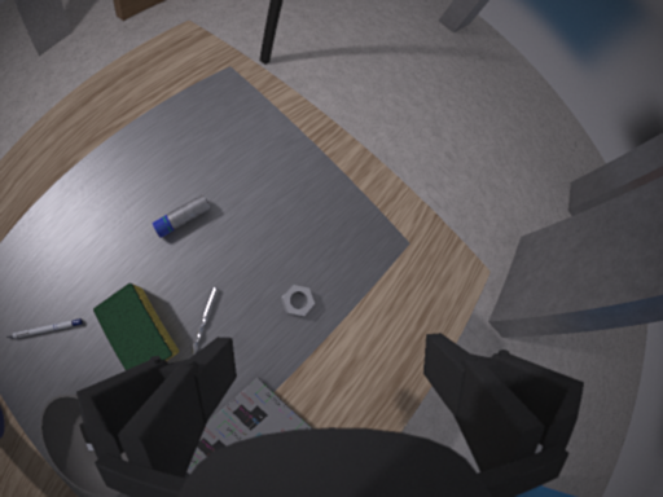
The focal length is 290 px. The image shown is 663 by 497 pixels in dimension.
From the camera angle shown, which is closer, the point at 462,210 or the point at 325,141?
the point at 325,141

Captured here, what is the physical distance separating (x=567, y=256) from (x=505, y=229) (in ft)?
1.63

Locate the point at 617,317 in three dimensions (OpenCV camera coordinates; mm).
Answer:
(1063, 258, 685)

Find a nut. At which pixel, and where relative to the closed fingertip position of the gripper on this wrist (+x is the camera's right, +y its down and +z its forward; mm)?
(303,294), offset (-31, -3, 192)

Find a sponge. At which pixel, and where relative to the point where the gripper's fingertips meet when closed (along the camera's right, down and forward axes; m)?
(134, 328), offset (-0.197, 0.025, 0.101)

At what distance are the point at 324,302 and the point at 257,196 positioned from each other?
156 millimetres

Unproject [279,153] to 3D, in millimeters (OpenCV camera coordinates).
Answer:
(-71, -130, 377)

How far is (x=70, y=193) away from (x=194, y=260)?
0.21 meters

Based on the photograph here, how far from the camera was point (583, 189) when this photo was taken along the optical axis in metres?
1.82

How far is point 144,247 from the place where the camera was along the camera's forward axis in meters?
0.29

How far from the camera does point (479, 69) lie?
6.655 feet

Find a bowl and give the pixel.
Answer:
(70, 434)

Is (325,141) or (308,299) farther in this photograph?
(325,141)

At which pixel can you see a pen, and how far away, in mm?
(47, 329), 220 mm

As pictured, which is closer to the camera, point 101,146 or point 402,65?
point 101,146

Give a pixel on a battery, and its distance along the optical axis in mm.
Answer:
(180, 215), 298 mm

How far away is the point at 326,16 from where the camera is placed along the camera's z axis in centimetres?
160.5

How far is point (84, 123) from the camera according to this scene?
0.30 metres

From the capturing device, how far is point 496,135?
1771mm

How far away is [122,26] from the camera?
1.13 metres

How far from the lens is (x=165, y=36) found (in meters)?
0.37

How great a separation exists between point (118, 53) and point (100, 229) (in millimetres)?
1649
